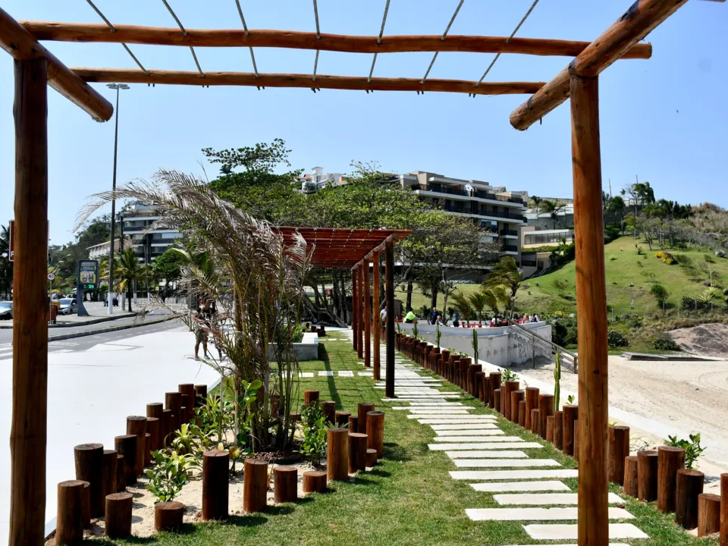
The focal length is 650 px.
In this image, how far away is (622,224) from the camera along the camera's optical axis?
256 feet

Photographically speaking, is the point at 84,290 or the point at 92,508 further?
the point at 84,290

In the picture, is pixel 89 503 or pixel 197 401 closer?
pixel 89 503

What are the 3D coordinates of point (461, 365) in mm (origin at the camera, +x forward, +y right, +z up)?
(11035, 1646, -1557)

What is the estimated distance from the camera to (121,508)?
3.99 metres

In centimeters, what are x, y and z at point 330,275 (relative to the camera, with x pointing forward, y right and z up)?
(3346, -173, -14)

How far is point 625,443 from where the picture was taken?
541cm

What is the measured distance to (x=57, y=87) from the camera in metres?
4.04

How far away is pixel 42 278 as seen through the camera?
3710mm

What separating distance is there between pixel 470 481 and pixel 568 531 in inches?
50.1

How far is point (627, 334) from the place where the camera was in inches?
1629

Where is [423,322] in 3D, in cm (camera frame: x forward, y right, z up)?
(3119, 284, -237)

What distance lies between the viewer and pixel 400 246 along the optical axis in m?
30.3

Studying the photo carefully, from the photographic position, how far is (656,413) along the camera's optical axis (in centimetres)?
1785

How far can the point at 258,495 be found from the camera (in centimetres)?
454

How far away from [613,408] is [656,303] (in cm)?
4416

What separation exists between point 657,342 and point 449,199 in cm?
3332

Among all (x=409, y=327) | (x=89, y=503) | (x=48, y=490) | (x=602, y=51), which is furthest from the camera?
(x=409, y=327)

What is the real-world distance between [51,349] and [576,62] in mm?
17881

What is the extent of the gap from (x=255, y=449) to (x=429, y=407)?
360cm

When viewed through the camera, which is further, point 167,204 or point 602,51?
point 167,204

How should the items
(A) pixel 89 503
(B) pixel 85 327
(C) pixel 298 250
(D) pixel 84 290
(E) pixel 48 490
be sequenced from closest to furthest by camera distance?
(A) pixel 89 503 < (E) pixel 48 490 < (C) pixel 298 250 < (B) pixel 85 327 < (D) pixel 84 290

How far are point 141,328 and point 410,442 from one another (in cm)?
2600
